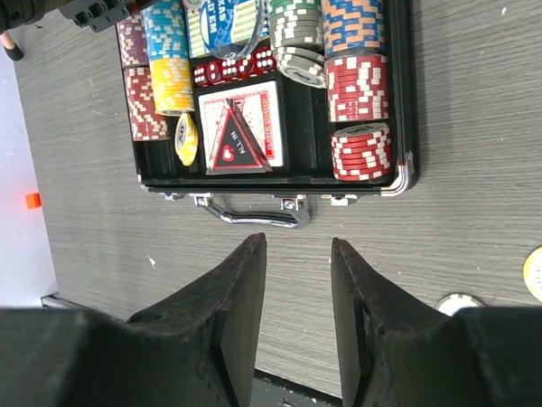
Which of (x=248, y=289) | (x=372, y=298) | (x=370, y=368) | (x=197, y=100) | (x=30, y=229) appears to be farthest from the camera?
(x=30, y=229)

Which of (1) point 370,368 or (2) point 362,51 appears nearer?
(1) point 370,368

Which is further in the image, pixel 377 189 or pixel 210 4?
pixel 210 4

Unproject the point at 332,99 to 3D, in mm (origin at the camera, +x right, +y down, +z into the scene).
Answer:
(39, -65, 243)

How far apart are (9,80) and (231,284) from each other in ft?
2.544

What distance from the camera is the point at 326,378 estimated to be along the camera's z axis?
1.150 feet

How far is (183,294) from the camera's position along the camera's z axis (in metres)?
0.090

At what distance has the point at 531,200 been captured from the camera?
0.718 ft

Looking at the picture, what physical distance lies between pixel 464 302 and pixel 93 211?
511 mm

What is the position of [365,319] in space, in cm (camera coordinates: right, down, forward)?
(1.7, 2.1, 7.0)

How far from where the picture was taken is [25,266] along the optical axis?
75.1 cm

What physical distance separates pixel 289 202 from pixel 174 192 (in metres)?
0.140

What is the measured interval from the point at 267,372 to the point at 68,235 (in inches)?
16.92

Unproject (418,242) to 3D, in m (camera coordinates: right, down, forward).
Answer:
(0.105, 0.028, 0.271)

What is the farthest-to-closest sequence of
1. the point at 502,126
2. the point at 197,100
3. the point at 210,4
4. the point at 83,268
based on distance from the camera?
the point at 83,268
the point at 197,100
the point at 210,4
the point at 502,126

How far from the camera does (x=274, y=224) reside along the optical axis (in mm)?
347

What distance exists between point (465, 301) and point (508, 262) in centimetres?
3.9

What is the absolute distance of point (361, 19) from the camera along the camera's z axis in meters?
0.224

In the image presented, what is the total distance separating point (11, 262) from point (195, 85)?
584mm

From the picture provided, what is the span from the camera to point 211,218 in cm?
41.5

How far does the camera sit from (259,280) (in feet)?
0.427

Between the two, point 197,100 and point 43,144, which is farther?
point 43,144

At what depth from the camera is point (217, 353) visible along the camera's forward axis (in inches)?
2.73
